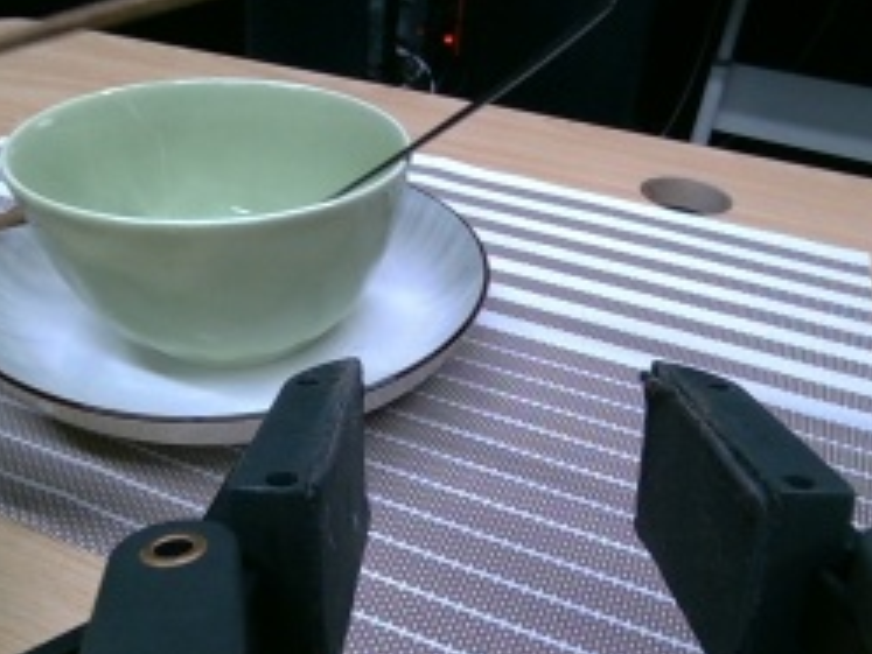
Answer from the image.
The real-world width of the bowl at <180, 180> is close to 98 mm.
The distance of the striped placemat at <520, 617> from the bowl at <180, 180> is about 203 mm.
